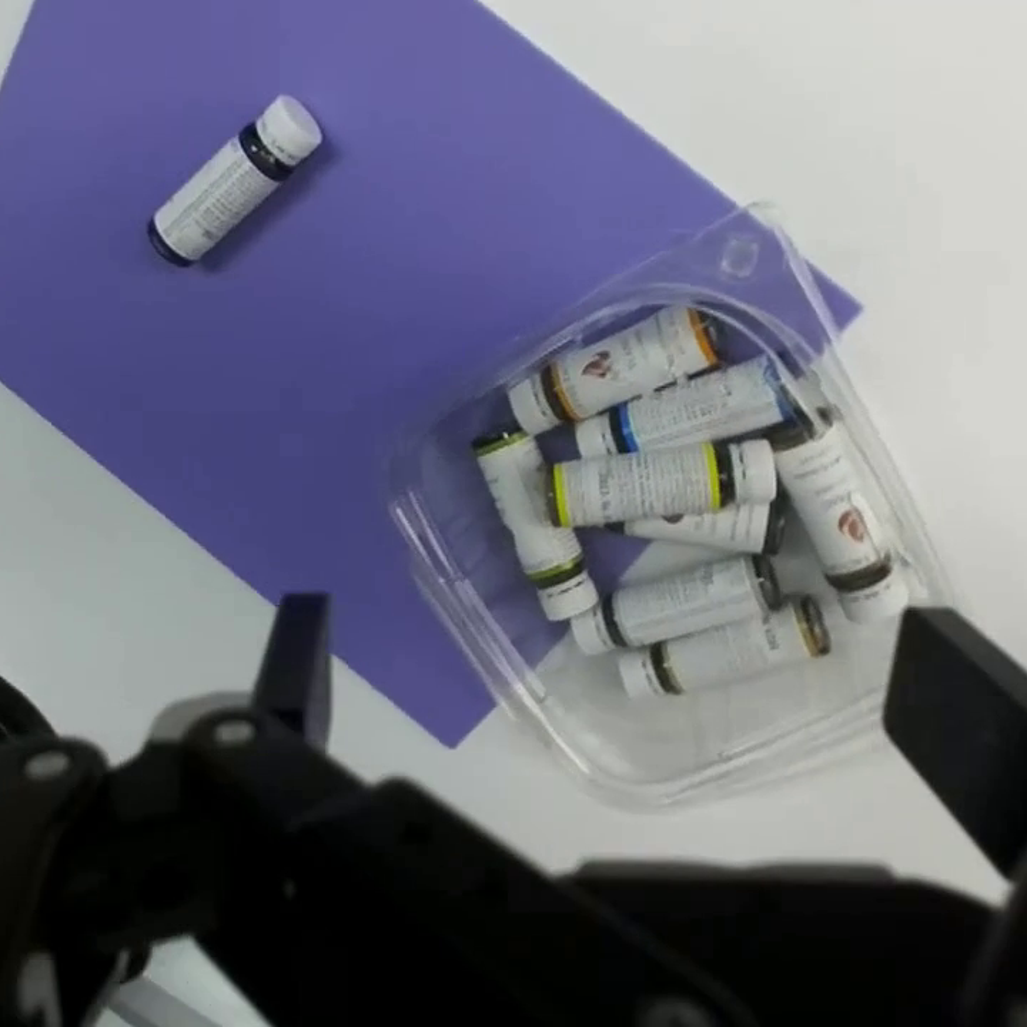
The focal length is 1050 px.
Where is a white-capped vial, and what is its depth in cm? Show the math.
Position in the image: (274, 144)
Edge pixels: (157, 251), (309, 113)
Size in the image = √((309 - 157)² + (251 - 113)²) = 205 px
True size ≈ 8.1 cm
Depth = focal length · true size / size in the image = 1050 · 8.1 / 205 = 41.5 cm
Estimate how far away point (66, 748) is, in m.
0.111
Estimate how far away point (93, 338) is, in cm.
47.0
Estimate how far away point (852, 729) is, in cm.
41.5
